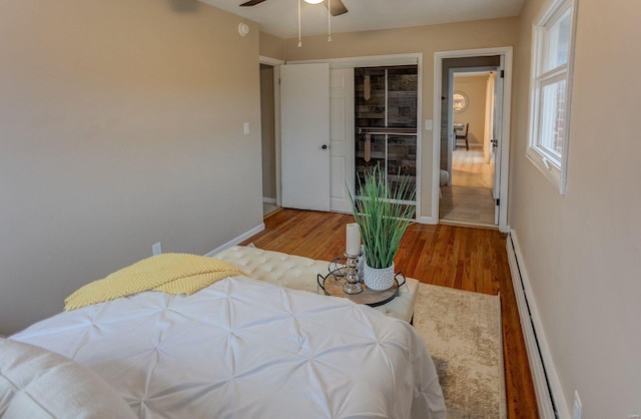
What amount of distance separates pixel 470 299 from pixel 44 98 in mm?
3059

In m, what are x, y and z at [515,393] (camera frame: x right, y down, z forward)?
(0.96, 0.91, 2.17)

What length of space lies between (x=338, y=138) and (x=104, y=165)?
3241 millimetres

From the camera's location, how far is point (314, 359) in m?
1.33

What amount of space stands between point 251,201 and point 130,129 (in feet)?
5.96

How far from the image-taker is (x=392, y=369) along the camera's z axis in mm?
1366

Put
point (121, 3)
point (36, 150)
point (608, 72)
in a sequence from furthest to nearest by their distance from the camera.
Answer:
point (121, 3)
point (36, 150)
point (608, 72)

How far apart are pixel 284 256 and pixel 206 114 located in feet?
5.94

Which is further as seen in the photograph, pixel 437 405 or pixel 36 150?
pixel 36 150

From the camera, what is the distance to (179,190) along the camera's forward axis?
12.2ft

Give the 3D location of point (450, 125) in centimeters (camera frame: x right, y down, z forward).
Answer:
(222, -143, 752)

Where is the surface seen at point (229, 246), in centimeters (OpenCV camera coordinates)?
(-91, 37, 443)

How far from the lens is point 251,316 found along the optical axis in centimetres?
157

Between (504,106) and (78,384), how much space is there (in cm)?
474

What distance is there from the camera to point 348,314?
62.8 inches

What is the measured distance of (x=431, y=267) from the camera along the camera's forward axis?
3.88 m

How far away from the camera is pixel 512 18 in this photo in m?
4.49

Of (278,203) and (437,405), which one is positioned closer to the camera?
(437,405)

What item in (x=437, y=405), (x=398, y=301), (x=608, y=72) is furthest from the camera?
(x=398, y=301)

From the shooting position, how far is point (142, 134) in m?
3.29

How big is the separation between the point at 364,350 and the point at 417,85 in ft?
14.4

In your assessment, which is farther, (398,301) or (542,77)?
(542,77)

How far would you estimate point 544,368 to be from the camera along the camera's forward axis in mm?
2115
